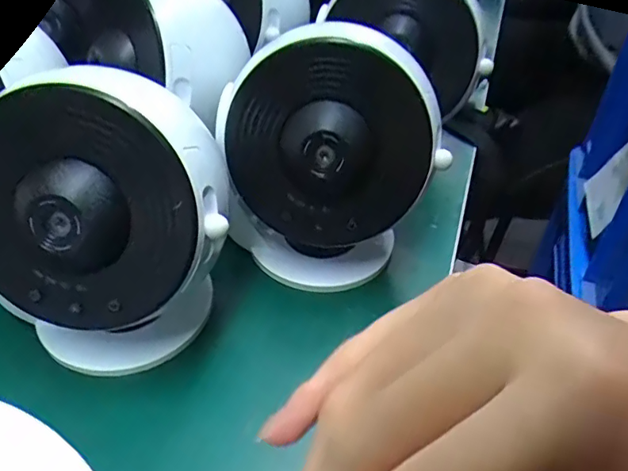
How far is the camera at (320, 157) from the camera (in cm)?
27.7
